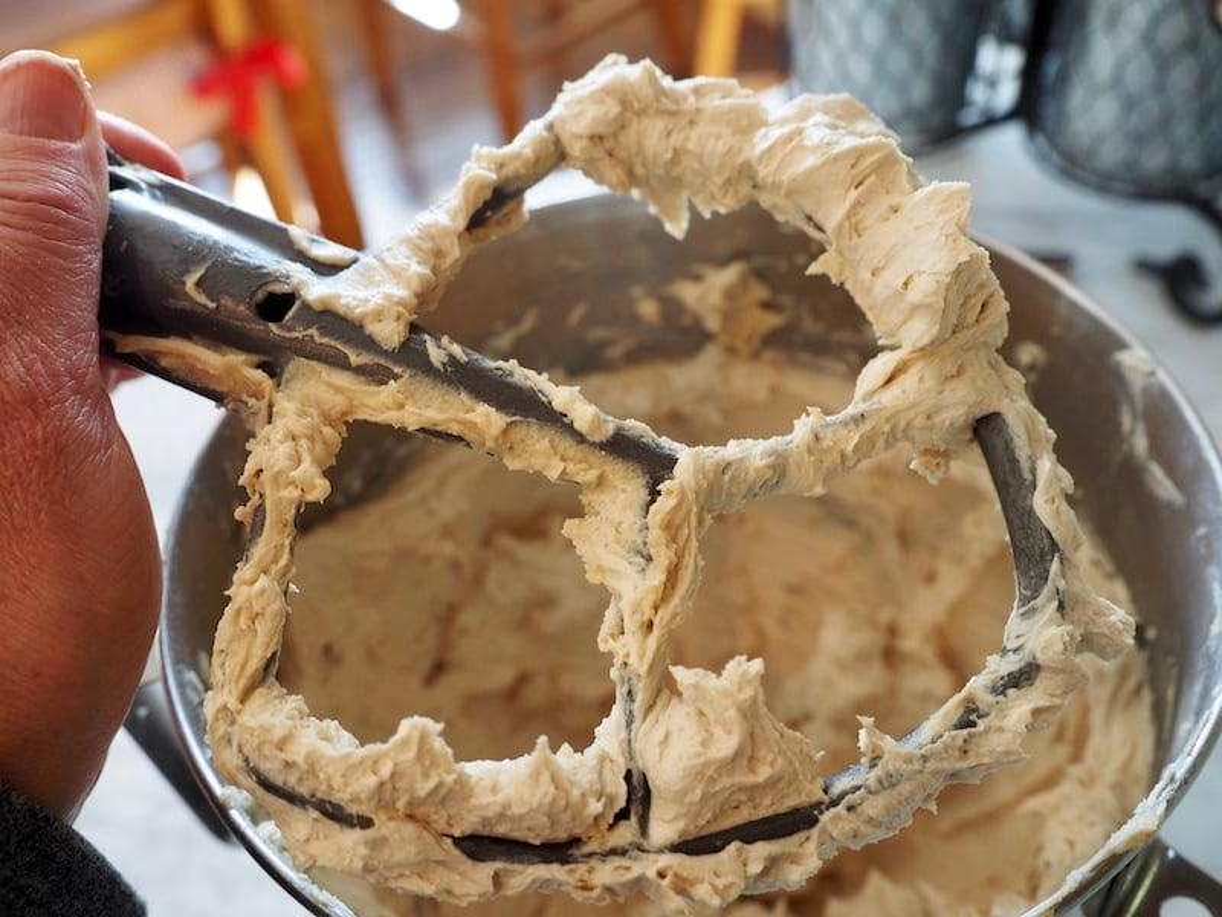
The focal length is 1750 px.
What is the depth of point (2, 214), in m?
0.279
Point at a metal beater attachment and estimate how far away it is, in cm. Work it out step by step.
Position in the image: (275, 327)
Edges: (107, 228), (947, 732)
Span in pixels = √((947 − 107)² + (732 − 228)²) = 980 px
True span ≈ 16.0 cm
Distance = focal length × true span ÷ span in pixels = 1750 × 16.0 ÷ 980 = 28.6 cm
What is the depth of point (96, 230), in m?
0.282
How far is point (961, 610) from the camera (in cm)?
36.6
